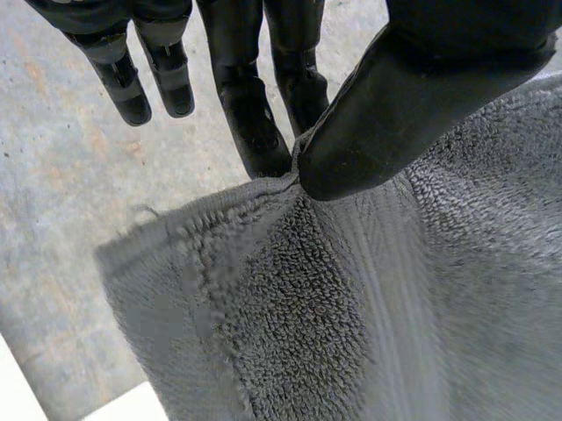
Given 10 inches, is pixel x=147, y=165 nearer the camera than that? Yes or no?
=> No.
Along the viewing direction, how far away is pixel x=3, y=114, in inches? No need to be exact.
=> 23 inches.
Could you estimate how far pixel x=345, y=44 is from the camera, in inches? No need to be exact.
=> 32 inches.
